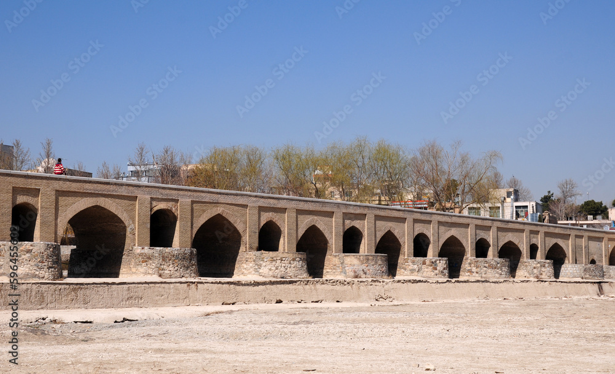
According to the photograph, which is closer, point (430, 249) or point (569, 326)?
point (569, 326)

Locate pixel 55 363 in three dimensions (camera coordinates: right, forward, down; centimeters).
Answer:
(-362, 944, 254)

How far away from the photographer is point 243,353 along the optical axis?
10.5 meters

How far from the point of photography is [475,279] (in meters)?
28.3

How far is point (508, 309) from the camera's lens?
65.2ft

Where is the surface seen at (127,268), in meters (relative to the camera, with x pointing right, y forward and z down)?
(-5.94, 21.69, 2.69)

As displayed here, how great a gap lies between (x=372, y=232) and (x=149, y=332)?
701 inches

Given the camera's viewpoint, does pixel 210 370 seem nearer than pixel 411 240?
Yes

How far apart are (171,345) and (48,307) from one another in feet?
21.4

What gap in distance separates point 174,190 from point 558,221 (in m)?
56.3

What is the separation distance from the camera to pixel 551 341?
40.5ft

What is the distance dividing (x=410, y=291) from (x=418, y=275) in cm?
621

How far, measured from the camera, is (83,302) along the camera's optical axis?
1709 cm

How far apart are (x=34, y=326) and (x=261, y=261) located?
11.6m

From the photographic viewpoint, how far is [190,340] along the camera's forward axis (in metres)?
12.1

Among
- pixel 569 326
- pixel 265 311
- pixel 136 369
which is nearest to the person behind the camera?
pixel 136 369

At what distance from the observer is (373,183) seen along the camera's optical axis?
46.3 metres

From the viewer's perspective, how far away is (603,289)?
31172mm

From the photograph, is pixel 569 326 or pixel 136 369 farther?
pixel 569 326

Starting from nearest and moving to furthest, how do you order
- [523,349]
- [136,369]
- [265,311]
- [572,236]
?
[136,369]
[523,349]
[265,311]
[572,236]

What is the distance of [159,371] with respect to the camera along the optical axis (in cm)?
891

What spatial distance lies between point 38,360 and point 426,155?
4169cm

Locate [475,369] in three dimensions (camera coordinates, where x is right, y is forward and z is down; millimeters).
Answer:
(2356, 9234, 2564)
